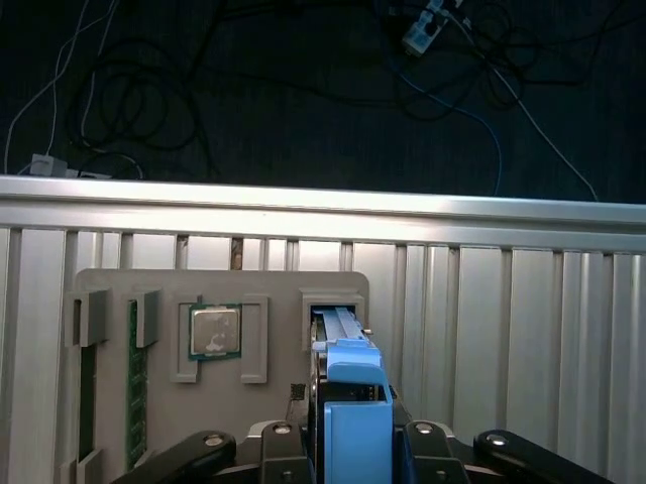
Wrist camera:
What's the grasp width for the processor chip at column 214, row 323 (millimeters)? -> I'd say 32 millimeters.
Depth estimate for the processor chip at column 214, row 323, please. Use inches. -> Roughly 10.7 inches from the viewpoint.
